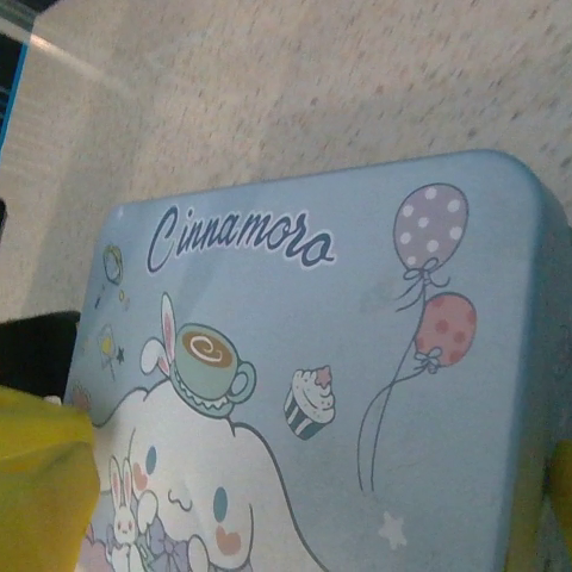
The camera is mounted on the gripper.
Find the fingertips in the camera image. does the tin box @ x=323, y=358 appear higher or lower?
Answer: higher
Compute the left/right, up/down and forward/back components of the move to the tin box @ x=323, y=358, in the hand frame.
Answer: right 0.001 meters / up 0.016 meters / forward 0.013 meters
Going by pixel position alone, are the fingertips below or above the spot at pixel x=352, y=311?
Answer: below
